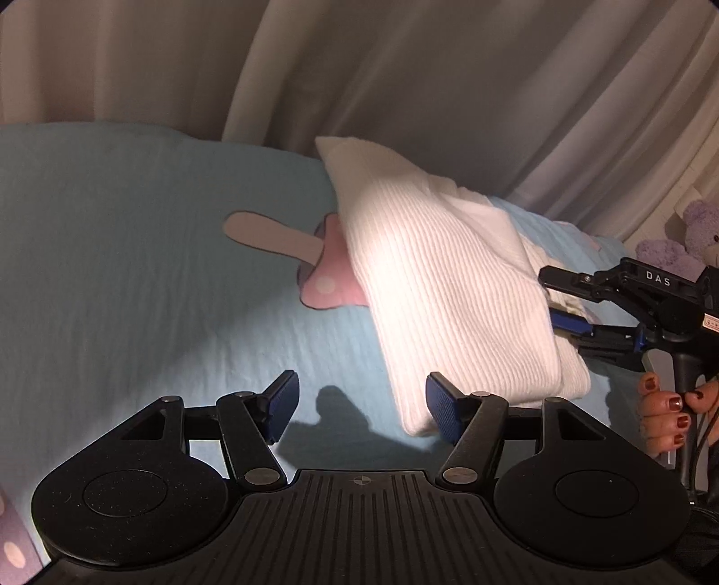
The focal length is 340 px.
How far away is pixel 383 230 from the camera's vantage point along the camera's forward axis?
212 millimetres

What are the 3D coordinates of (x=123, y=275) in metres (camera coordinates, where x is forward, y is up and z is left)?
(0.186, 0.015, 0.160)

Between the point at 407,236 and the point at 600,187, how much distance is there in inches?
25.33

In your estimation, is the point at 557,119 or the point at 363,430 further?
the point at 557,119

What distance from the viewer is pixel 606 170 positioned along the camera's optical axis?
0.519 metres

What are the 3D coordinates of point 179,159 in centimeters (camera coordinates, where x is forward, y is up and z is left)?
(27.0, 13.4, 17.5)

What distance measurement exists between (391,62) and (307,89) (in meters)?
0.110

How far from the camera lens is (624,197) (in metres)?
0.619

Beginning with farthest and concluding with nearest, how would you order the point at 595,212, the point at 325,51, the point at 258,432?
1. the point at 595,212
2. the point at 325,51
3. the point at 258,432

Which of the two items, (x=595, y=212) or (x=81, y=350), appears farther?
(x=595, y=212)

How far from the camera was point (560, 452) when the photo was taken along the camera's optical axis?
0.062 metres

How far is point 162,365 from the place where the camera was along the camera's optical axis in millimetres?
166

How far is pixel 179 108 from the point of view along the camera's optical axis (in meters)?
0.314

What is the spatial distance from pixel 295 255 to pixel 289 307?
4.9cm

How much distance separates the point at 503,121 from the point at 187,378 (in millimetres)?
522

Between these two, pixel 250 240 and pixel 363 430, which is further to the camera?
pixel 250 240

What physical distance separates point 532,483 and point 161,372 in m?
0.184

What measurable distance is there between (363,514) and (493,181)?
59.7 cm

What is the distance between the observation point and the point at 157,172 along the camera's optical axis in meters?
0.249

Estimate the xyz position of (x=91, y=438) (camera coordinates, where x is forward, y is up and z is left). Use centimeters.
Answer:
(12.4, -7.4, 14.3)

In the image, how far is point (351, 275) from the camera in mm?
256

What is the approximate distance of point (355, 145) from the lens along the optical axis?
29.7 cm

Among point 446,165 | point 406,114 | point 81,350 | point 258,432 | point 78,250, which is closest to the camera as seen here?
point 258,432
